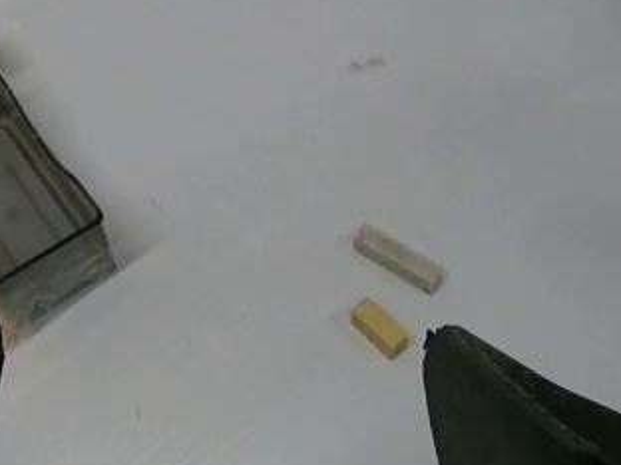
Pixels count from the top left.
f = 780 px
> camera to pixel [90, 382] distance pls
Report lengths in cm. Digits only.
45.0
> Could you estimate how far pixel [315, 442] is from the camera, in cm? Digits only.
43.1
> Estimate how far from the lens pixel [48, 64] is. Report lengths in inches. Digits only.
22.0
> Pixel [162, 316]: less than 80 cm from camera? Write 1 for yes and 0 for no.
1
